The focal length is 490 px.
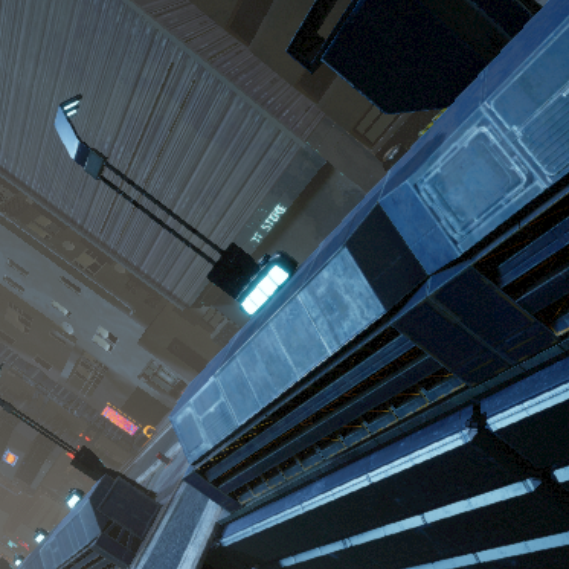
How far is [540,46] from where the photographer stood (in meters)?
4.26

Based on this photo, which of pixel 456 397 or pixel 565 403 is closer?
pixel 565 403

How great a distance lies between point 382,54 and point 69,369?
95.2 feet

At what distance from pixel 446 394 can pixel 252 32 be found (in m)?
16.1

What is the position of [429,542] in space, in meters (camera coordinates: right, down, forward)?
(1.96, 3.54, 6.53)

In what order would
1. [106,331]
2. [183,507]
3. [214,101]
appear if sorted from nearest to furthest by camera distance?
[183,507], [214,101], [106,331]

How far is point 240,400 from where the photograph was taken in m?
7.18

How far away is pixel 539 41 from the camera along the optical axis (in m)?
4.35

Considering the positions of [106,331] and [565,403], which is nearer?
[565,403]

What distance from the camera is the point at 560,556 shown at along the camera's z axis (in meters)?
5.87

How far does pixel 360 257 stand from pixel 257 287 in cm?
249

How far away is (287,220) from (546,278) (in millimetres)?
13502

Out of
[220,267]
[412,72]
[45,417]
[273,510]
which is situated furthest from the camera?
[45,417]

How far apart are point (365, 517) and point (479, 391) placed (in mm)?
2642

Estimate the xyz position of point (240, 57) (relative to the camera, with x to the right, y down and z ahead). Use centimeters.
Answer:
(-158, -736, 1709)

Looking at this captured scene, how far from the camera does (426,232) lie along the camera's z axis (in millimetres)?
5069

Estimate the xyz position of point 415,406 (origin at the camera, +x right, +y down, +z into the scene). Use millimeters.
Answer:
(1526, 1477, 5845)

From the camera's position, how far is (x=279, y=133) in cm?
1588

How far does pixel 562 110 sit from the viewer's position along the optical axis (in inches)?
164

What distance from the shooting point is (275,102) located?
651 inches

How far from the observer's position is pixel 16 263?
25368mm

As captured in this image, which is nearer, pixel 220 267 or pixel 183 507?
pixel 220 267

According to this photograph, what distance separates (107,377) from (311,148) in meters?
20.2
